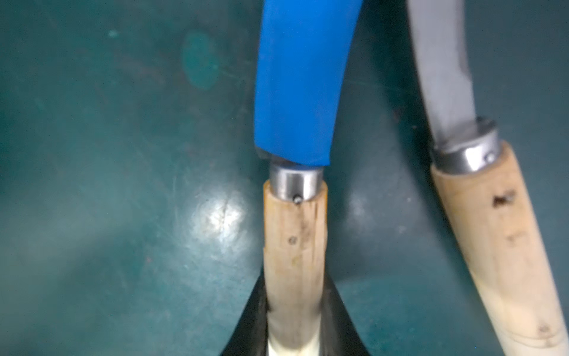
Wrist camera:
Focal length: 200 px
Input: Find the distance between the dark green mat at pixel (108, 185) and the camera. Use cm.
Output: Around 7.7 cm.
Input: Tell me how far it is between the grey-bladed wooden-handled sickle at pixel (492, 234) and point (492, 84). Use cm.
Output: Around 4.4 cm.
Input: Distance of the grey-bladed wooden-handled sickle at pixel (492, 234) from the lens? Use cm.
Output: Around 6.3 cm.
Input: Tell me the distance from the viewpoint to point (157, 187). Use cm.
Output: Around 7.7 cm.
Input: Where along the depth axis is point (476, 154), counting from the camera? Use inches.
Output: Around 2.3 in.
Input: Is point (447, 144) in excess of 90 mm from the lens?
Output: No.
